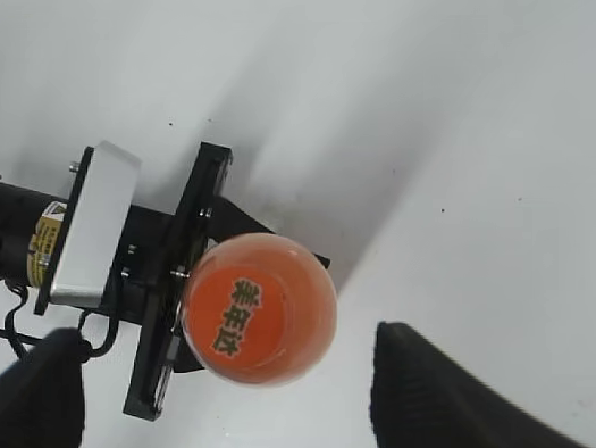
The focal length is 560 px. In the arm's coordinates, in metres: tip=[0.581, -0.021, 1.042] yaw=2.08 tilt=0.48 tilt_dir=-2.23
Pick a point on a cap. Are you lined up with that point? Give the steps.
Cap: pixel (250, 309)
Spot straight below the gripper: (250, 346)
Offset right in the image ≈ 0.000 m
Offset up in the image ≈ 0.010 m
Image right, in the arm's axes = (cos(yaw), sin(yaw)) = (cos(2.08), sin(2.08)) = (-0.487, 0.873)
Image up, in the arm's axes = (-sin(yaw), cos(yaw)) = (-0.873, -0.487)
Move = offset right × image right + offset up × image up = 0.000 × (-0.487, 0.873) + 0.010 × (-0.873, -0.487) = (-0.009, -0.005) m
Goal = tip + move = (0.581, -0.021) + (-0.009, -0.005) = (0.572, -0.026) m
Distance to move = √((-0.009)² + (-0.005)²) = 0.010 m
Lined up (within 0.02 m)? 0.010 < 0.02, so yes
